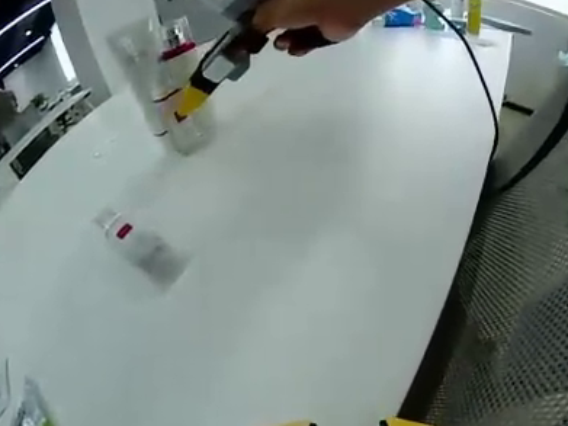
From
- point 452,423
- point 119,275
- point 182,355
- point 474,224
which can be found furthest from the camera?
point 119,275

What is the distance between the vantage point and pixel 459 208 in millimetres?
209

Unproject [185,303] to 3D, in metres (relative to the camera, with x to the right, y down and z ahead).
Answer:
(-0.073, 0.061, 0.207)

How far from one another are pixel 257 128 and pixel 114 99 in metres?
0.82

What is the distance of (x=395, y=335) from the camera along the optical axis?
153 millimetres

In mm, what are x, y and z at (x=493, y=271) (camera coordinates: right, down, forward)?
(136, 33, 164)

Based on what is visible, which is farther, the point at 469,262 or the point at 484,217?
the point at 484,217

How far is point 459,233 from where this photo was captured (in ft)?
0.63

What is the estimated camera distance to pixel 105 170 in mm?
431

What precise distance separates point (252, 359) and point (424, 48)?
2.227 feet

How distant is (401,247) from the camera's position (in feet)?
0.64

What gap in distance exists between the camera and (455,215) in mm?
205

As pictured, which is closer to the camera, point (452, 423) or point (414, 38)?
point (452, 423)

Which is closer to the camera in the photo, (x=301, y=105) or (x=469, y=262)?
(x=469, y=262)

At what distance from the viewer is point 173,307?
0.21 meters

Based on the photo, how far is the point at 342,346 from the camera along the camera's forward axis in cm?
15.7

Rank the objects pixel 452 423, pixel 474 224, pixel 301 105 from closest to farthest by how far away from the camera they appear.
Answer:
pixel 452 423, pixel 474 224, pixel 301 105

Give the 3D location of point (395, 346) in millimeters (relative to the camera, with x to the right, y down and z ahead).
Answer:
(61, 72, 148)

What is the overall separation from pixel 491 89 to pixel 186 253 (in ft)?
1.54

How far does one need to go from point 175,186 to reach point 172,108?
0.09 m

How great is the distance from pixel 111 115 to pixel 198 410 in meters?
0.80

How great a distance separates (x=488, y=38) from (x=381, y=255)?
0.91 meters

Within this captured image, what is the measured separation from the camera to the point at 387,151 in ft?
0.91
